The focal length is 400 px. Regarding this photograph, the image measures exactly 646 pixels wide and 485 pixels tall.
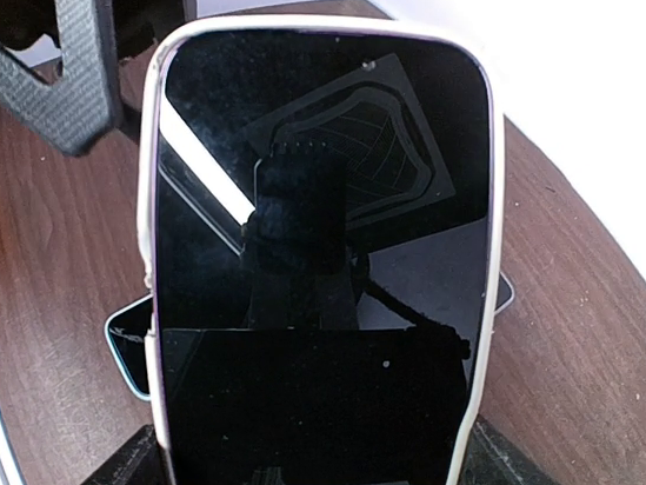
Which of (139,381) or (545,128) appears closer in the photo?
(139,381)

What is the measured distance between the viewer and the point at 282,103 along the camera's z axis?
73 mm

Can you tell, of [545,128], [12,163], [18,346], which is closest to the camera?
[18,346]

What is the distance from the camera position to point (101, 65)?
2.47 inches

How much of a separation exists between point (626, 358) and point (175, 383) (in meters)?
0.495

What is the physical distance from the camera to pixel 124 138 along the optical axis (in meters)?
0.382

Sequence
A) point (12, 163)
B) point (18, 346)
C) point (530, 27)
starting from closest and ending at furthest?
1. point (18, 346)
2. point (12, 163)
3. point (530, 27)

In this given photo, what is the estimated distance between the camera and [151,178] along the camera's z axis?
0.240 ft

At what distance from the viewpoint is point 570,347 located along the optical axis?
356 mm

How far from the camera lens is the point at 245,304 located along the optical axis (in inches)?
3.02

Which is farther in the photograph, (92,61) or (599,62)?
(599,62)

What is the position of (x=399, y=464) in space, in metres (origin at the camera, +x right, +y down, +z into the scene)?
(0.018, 0.051, 0.082)

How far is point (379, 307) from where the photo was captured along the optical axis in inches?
3.11

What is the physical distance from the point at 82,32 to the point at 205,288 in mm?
57

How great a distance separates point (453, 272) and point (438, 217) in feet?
0.039

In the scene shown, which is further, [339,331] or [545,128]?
[545,128]

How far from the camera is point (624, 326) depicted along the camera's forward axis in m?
0.386

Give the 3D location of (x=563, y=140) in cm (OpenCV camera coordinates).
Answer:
(35.7, -14.7, 50.5)

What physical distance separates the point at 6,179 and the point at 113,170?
0.421ft

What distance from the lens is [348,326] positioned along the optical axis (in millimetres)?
79

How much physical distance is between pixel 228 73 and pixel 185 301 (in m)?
0.046

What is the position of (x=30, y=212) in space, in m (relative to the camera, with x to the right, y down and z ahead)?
(-0.283, -0.027, 0.313)

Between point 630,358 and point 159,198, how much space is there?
514 mm
